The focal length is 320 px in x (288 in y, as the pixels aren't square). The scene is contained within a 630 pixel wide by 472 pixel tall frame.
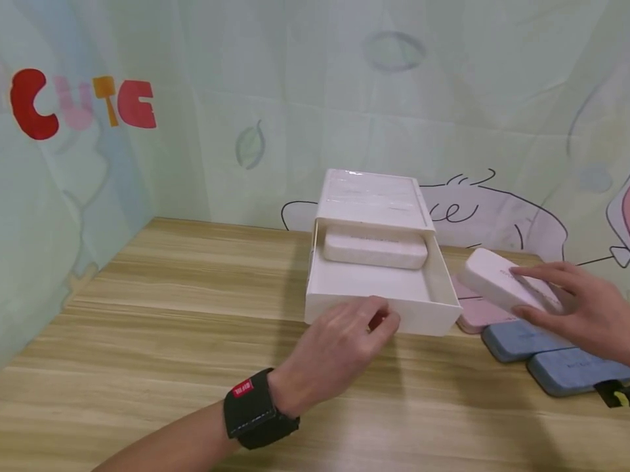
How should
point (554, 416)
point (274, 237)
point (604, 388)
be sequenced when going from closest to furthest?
point (604, 388), point (554, 416), point (274, 237)

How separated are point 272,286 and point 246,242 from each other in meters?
0.145

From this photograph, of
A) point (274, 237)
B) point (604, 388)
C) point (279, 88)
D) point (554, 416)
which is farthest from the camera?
point (274, 237)

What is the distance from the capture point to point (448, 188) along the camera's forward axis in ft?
2.385

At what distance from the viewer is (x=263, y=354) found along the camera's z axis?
51.2 centimetres

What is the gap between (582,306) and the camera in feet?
1.125

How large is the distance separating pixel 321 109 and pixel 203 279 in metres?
0.442

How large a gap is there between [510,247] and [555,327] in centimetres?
51.9

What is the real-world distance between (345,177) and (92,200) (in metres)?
0.466

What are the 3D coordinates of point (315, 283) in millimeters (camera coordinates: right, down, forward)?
(0, 78, 468)

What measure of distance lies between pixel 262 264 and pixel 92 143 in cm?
39.0

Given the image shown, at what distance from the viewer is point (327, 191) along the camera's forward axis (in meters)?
0.567

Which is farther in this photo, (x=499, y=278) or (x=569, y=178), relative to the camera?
(x=569, y=178)

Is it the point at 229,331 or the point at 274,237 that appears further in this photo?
the point at 274,237

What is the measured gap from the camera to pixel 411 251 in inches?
19.09

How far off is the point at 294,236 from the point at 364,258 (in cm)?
30.1

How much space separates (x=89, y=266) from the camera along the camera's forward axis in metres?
0.609

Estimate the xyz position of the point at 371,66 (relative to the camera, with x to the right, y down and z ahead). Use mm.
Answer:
(103, -344, 584)

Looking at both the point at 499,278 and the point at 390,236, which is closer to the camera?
the point at 499,278

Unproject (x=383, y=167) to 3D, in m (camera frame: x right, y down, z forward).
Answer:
(0.150, -0.166, 0.699)

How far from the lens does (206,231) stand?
752mm

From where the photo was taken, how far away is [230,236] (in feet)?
2.437

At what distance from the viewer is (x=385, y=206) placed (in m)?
0.533
